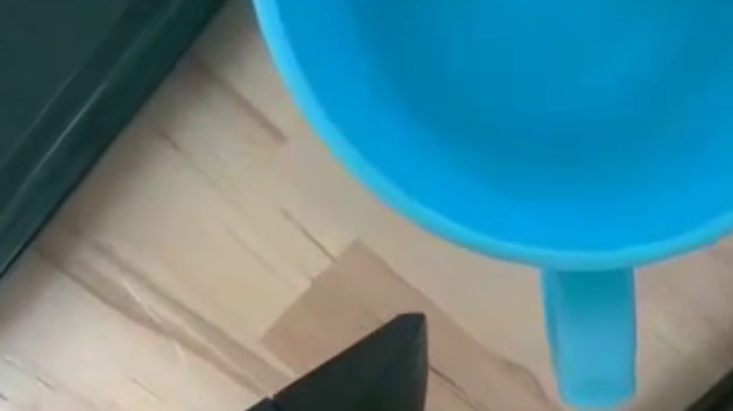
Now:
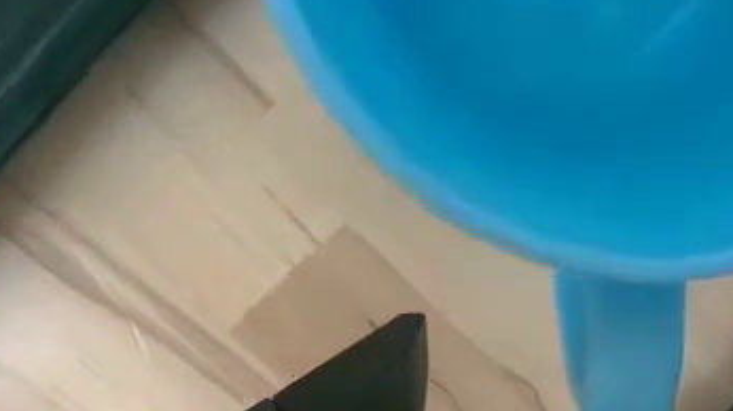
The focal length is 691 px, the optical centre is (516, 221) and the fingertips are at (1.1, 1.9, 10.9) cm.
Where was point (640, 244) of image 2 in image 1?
[588, 239]
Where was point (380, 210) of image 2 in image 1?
[384, 225]
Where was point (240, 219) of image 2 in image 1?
[263, 241]
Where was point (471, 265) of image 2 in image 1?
[467, 269]
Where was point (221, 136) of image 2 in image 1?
[242, 169]
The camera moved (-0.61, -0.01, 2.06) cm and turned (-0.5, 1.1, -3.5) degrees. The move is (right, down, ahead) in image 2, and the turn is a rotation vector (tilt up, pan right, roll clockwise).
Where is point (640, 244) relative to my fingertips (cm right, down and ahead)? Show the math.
In image 1: (588, 239)
Lens distortion: small
Corrected for the turn = (588, 239) rotated by (0.5, -1.1, 3.5) degrees = (574, 237)
Parallax in x = 574 − 640 = -66 px
Pixels from centre = 574 − 516 = 58 px
Depth = (focal length × move right − pixels from centre × move ahead) / parallax = (691 × (-0.61) − 58 × 2.06) / (-66) = (-421.51 − 119.48) / (-66) = -540.99 / (-66) = 8.2 cm
Right of the camera = (x − centre x) × depth / focal length = (640 − 516) × 8.2 / 691 = 1.5 cm
Down from the camera = (y − centre y) × depth / focal length = (244 − 221) × 8.2 / 691 = 0.3 cm
Offset = (right, down, depth) − fingertips = (1.5, 0.3, 8.2) − (1.1, 1.9, 10.9) = (0.4, -1.6, -2.7) cm
Between the fingers? no
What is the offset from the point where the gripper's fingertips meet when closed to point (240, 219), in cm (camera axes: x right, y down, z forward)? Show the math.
In image 1: (263, 241)
Lens distortion: small
Corrected for the turn = (263, 241) rotated by (0.5, -1.1, 3.5) degrees = (247, 219)
Parallax in x = 247 − 240 = 7 px, too small to triangulate
Estimated depth ≈ 16.7 cm
Right of the camera = (x − centre x) × depth / focal length = (240 − 516) × 16.7 / 691 = -6.7 cm
Down from the camera = (y − centre y) × depth / focal length = (219 − 221) × 16.7 / 691 = 0.0 cm
Offset = (right, down, depth) − fingertips = (-6.7, 0.0, 16.7) − (1.1, 1.9, 10.9) = (-7.8, -1.9, 5.8) cm
Between the fingers? no
